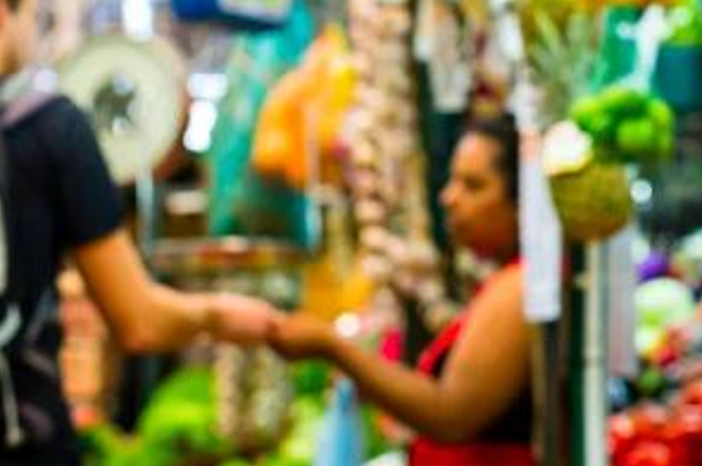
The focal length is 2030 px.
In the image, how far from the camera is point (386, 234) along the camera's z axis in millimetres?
5875

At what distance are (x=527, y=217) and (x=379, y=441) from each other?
9.98ft

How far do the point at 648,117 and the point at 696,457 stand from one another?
133 centimetres

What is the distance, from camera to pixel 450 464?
4582 millimetres

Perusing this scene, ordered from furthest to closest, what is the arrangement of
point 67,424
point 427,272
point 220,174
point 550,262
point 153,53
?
1. point 220,174
2. point 153,53
3. point 427,272
4. point 550,262
5. point 67,424

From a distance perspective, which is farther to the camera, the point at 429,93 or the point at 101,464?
the point at 101,464

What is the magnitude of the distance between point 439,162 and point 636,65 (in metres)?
1.55

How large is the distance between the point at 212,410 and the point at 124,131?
9.91 ft

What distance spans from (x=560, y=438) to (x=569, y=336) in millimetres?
224

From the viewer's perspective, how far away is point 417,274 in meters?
5.58

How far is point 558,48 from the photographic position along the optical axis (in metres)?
4.34

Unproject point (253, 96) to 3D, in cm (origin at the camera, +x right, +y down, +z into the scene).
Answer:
(-37, -52, 776)

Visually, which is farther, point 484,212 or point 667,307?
point 667,307

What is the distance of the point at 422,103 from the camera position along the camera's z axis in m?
5.96

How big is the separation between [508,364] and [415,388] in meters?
0.21

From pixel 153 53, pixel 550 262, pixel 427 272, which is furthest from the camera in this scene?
pixel 153 53

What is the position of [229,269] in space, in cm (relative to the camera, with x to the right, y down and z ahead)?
(-50, 15, 845)

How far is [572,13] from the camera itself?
4.48m

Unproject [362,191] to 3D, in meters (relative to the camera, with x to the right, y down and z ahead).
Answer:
(0.04, -0.12, 6.06)

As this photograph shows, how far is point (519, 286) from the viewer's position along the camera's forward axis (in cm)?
450

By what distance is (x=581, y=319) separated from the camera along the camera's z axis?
4385mm

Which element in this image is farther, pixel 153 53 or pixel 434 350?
pixel 153 53

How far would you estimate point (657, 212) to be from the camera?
442 inches
